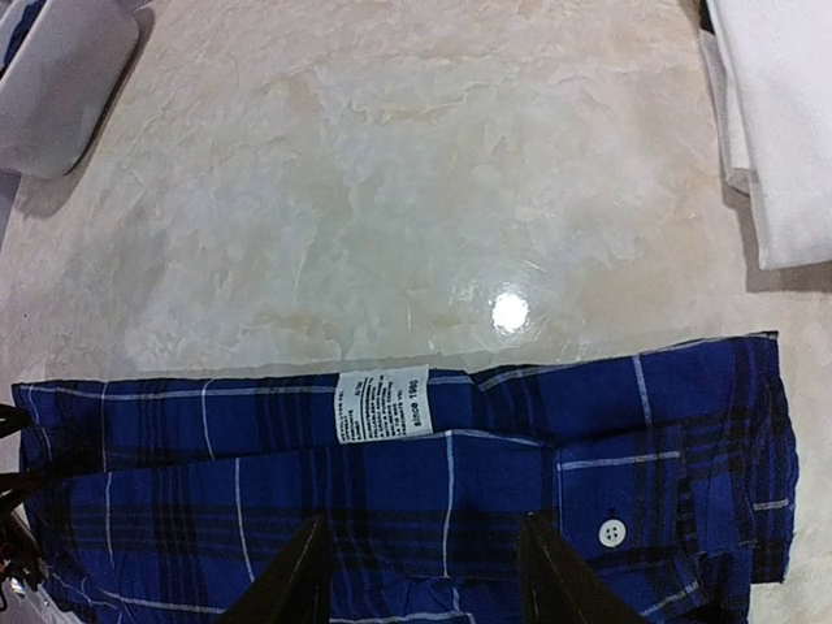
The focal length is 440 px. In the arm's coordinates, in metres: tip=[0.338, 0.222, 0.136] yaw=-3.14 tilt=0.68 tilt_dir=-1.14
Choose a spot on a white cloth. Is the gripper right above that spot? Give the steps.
White cloth: at (781, 113)
Where the gripper would land: (494, 465)
Offset right in the image ≈ 0.144 m
Offset up in the image ≈ 0.138 m
Image right, in the arm's axes = (cos(yaw), sin(yaw)) = (cos(-3.14), sin(-3.14)) = (-1.000, -0.002)
Image up, in the arm's axes = (-sin(yaw), cos(yaw)) = (0.002, -1.000)
Move = offset right × image right + offset up × image up = 0.144 × (-1.000, -0.002) + 0.138 × (0.002, -1.000) = (-0.144, -0.138) m
Goal = tip + move = (0.338, 0.222) + (-0.144, -0.138) = (0.194, 0.084) m
Length of the move = √((-0.144)² + (-0.138)²) = 0.199 m
Lined up (within 0.02 m)? 0.199 ≥ 0.02, so no
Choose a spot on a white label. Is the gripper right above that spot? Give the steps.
White label: at (380, 403)
Where the gripper would land: (494, 465)
Offset right in the image ≈ -0.056 m
Offset up in the image ≈ 0.028 m
Image right, in the arm's axes = (cos(yaw), sin(yaw)) = (cos(-3.14), sin(-3.14)) = (-1.000, -0.002)
Image up, in the arm's axes = (-sin(yaw), cos(yaw)) = (0.002, -1.000)
Move = offset right × image right + offset up × image up = -0.056 × (-1.000, -0.002) + 0.028 × (0.002, -1.000) = (0.056, -0.028) m
Goal = tip + move = (0.338, 0.222) + (0.056, -0.028) = (0.394, 0.194) m
Length of the move = √(0.056² + (-0.028)²) = 0.063 m
Lined up (within 0.02 m)? 0.063 ≥ 0.02, so no
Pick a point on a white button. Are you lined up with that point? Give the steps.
White button: at (614, 532)
Where the gripper would land: (494, 465)
Offset right in the image ≈ 0.053 m
Offset up in the image ≈ -0.033 m
Image right, in the arm's axes = (cos(yaw), sin(yaw)) = (cos(-3.14), sin(-3.14)) = (-1.000, -0.002)
Image up, in the arm's axes = (-sin(yaw), cos(yaw)) = (0.002, -1.000)
Move = offset right × image right + offset up × image up = 0.053 × (-1.000, -0.002) + (-0.033) × (0.002, -1.000) = (-0.053, 0.033) m
Goal = tip + move = (0.338, 0.222) + (-0.053, 0.033) = (0.285, 0.255) m
Length of the move = √((-0.053)² + 0.033²) = 0.062 m
Lined up (within 0.02 m)? 0.062 ≥ 0.02, so no
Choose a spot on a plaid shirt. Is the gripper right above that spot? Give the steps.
Plaid shirt: at (186, 480)
Where the gripper would land: (494, 465)
Offset right in the image ≈ -0.189 m
Offset up in the image ≈ -0.025 m
Image right, in the arm's axes = (cos(yaw), sin(yaw)) = (cos(-3.14), sin(-3.14)) = (-1.000, -0.002)
Image up, in the arm's axes = (-sin(yaw), cos(yaw)) = (0.002, -1.000)
Move = offset right × image right + offset up × image up = -0.189 × (-1.000, -0.002) + (-0.025) × (0.002, -1.000) = (0.189, 0.025) m
Goal = tip + move = (0.338, 0.222) + (0.189, 0.025) = (0.527, 0.247) m
Length of the move = √(0.189² + 0.025²) = 0.191 m
Lined up (within 0.02 m)? 0.191 ≥ 0.02, so no
